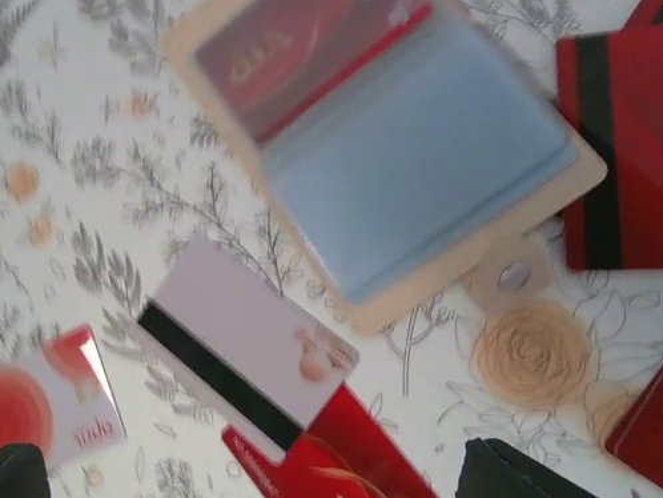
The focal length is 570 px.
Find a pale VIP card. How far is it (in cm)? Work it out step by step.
Pixel: (258, 358)
Edge pixels: (160, 286), (320, 410)
Apparent span = sqrt((320 - 160)^2 + (410 - 286)^2) = 202 px
True span ≈ 8.5 cm
Distance from the camera = focal length * true span / apparent span = 570 * 8.5 / 202 = 24.0 cm
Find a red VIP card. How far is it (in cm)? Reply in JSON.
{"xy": [345, 4], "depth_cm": 22.8}
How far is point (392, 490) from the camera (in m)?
0.211
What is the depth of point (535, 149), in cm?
19.9
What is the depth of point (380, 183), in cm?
21.5
